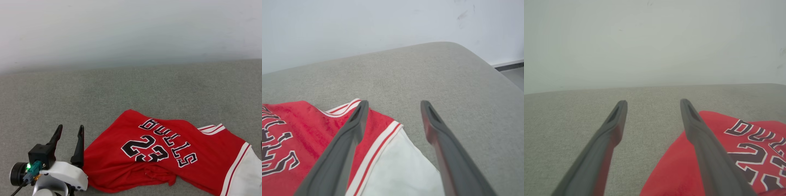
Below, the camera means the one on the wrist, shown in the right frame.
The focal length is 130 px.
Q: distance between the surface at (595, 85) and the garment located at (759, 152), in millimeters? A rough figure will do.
Approx. 590 mm.
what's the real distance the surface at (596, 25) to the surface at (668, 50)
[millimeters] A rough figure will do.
Approx. 282 mm.
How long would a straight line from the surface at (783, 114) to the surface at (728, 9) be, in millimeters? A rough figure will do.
Approx. 438 mm.
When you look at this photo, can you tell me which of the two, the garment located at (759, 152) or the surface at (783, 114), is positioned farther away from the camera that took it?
The surface at (783, 114).
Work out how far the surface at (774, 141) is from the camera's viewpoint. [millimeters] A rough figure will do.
Approx. 219 mm.
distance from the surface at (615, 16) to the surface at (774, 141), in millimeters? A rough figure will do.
Approx. 561 mm.
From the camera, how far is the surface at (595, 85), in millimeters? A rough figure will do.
Approx. 588 mm.
